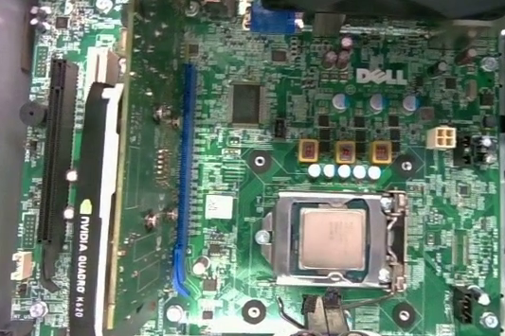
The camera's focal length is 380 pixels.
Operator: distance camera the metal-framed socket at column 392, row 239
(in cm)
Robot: Approx. 18.8 centimetres.
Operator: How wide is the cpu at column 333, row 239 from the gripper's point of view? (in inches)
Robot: Approx. 1.3 inches.
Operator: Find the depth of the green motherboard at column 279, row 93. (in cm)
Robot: Approx. 19.4 centimetres.
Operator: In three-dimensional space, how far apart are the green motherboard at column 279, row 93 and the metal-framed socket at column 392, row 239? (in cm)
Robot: Approx. 9.4 centimetres.
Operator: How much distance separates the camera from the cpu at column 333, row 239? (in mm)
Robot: Approx. 184 millimetres.
